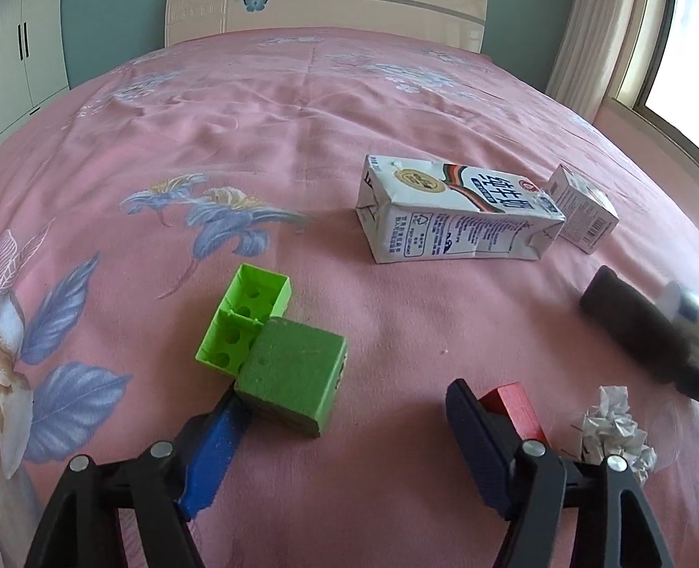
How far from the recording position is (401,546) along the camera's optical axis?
0.076 meters

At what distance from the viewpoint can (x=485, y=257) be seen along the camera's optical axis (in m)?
0.175

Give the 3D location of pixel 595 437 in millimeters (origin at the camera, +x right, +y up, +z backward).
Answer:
(88, -53, -76)

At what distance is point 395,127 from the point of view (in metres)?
0.296

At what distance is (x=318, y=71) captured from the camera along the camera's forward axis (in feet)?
1.538

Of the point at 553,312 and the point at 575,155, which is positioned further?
the point at 575,155

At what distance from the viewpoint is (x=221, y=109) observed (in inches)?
11.91

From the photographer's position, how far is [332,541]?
0.251 ft

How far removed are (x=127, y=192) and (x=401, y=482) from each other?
242 mm

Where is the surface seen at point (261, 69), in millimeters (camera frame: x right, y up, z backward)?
(-168, 416, -486)

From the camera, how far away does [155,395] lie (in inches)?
3.92

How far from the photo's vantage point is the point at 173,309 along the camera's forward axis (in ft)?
0.414

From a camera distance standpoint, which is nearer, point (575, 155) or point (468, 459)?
point (468, 459)

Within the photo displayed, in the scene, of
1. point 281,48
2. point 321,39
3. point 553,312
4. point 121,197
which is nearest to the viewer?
point 553,312

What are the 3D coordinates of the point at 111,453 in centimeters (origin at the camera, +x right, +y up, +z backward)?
(-9.0, -6.1, -7.9)

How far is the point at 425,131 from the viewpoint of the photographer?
0.298 meters

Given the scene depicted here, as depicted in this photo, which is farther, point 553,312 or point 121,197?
point 121,197

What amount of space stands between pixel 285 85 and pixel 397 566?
0.501m

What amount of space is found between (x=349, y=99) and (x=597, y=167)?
0.395 metres

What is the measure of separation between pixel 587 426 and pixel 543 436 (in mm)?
18

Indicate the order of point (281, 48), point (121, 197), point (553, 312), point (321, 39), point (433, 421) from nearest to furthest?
point (433, 421)
point (553, 312)
point (121, 197)
point (281, 48)
point (321, 39)

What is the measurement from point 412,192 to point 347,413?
100mm

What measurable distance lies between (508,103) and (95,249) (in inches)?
27.81
